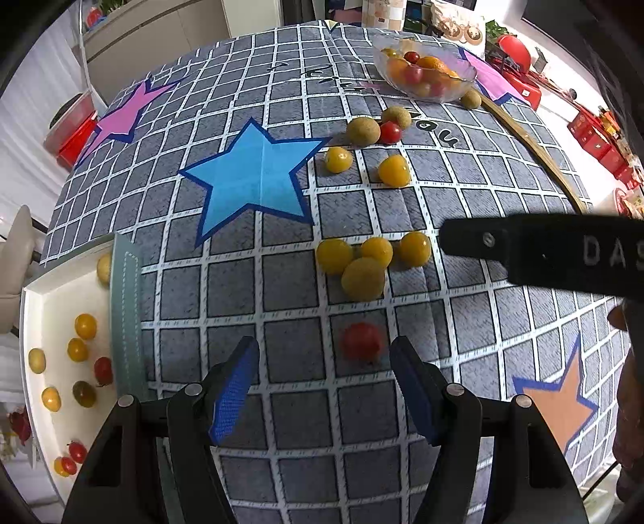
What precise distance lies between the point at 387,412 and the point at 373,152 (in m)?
0.19

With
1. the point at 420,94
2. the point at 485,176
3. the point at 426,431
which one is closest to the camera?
the point at 426,431

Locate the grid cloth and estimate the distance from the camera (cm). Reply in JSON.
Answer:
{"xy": [282, 282], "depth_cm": 15.2}

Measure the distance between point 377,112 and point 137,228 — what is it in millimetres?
246

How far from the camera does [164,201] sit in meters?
0.17

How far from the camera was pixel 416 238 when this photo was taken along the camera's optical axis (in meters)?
0.14

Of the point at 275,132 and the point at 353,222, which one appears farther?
the point at 275,132

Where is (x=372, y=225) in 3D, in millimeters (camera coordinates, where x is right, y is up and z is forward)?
(32, 33, 163)

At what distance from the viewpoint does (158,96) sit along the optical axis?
244 mm

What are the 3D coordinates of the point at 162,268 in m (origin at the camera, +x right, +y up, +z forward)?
(-0.120, 0.005, 0.156)

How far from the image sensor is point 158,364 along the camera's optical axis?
135 millimetres

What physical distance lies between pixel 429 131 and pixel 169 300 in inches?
10.42

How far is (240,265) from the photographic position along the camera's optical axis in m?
0.16

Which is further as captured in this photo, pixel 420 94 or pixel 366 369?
pixel 420 94

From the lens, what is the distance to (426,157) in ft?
0.60

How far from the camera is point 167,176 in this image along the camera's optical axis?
183 mm

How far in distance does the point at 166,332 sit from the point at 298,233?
11.4 centimetres

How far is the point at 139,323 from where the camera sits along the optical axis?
5.53 inches
